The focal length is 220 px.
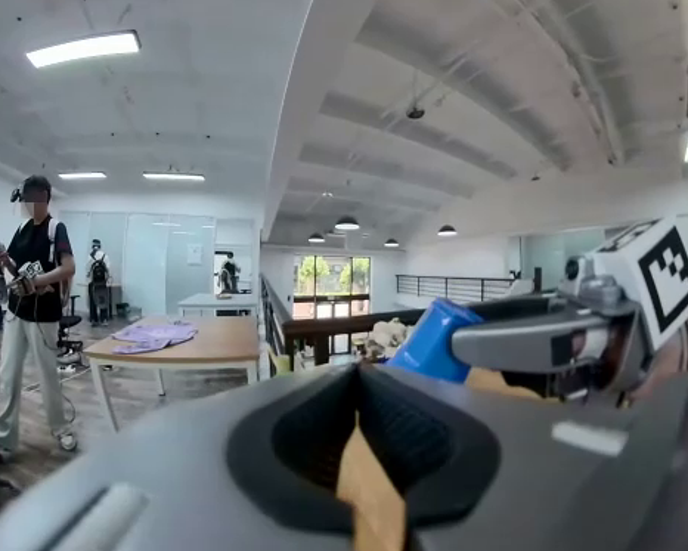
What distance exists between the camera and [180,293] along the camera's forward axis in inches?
170.72

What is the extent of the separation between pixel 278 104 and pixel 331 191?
296.9 centimetres

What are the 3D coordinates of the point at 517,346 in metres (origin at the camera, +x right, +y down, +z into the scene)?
(0.102, 0.044, 0.110)

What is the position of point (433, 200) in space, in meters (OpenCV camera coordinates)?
(2.805, -2.333, 6.424)

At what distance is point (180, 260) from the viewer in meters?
4.30

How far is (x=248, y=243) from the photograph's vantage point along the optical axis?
5145mm

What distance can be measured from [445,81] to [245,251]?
5104 millimetres

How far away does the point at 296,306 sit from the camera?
6.82 meters

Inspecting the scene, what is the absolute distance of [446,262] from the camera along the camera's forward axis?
21.667 feet

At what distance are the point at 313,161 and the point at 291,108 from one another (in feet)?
11.17

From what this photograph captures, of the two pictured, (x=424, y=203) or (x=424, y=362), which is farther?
(x=424, y=203)

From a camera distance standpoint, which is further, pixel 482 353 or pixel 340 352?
pixel 340 352

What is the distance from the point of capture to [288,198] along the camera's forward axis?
6.05 meters

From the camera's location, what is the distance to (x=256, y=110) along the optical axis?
9.219 ft

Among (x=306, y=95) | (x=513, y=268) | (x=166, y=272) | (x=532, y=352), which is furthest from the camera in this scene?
(x=513, y=268)

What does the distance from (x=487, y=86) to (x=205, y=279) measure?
6176 millimetres

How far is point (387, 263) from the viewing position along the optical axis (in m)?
7.13

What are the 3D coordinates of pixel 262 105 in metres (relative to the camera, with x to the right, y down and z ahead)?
(-1.272, -2.547, 2.716)

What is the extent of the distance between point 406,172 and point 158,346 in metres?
5.50

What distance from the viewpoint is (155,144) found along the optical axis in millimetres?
3166

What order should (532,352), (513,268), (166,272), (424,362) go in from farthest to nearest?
(513,268), (166,272), (424,362), (532,352)

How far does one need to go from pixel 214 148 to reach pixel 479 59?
4704 millimetres

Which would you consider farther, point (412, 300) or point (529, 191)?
point (412, 300)
